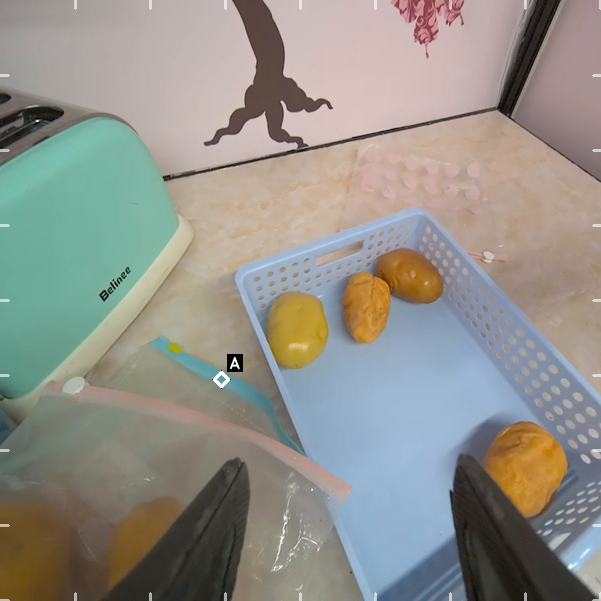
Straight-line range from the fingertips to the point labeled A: 30 centimetres.
